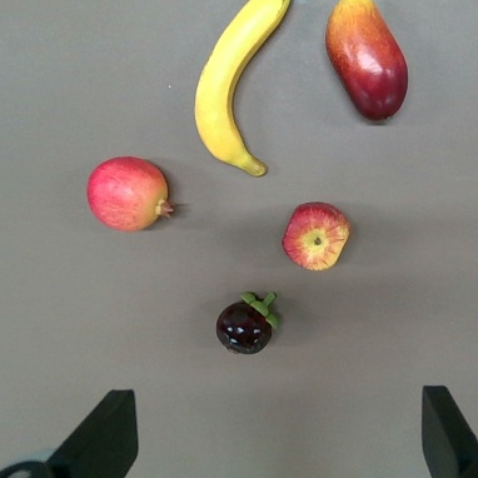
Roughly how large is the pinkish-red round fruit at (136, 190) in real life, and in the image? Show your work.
Actual size ≈ 7.7 cm
Opposite edges: (88, 203), (165, 184)
Apparent size = √((165 - 88)² + (203 - 184)²) = 79 px
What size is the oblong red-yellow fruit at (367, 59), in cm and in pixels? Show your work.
Actual size ≈ 11.5 cm
Opposite edges: (338, 4), (396, 112)
Apparent size = √((396 - 338)² + (112 - 4)²) = 123 px
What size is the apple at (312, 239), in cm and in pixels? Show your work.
Actual size ≈ 7.0 cm
Opposite edges: (300, 265), (331, 204)
Apparent size = √((331 - 300)² + (265 - 204)²) = 68 px
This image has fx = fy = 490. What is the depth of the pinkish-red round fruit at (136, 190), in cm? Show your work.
Depth = focal length · actual size / apparent size = 490 · 7.7 / 79 = 47.8 cm
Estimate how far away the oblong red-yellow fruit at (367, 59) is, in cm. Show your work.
Depth = focal length · actual size / apparent size = 490 · 11.5 / 123 = 45.8 cm
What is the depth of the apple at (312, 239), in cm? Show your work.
Depth = focal length · actual size / apparent size = 490 · 7.0 / 68 = 50.4 cm
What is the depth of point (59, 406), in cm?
61.0
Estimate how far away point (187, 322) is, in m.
0.58
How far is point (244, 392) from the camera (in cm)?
59.5
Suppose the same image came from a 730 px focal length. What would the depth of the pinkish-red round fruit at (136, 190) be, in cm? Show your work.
Depth = focal length · actual size / apparent size = 730 · 7.7 / 79 = 71.2 cm
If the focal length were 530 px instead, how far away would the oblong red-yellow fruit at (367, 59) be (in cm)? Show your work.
Depth = focal length · actual size / apparent size = 530 · 11.5 / 123 = 49.6 cm
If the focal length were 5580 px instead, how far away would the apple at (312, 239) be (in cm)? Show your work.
Depth = focal length · actual size / apparent size = 5580 · 7.0 / 68 = 574.4 cm
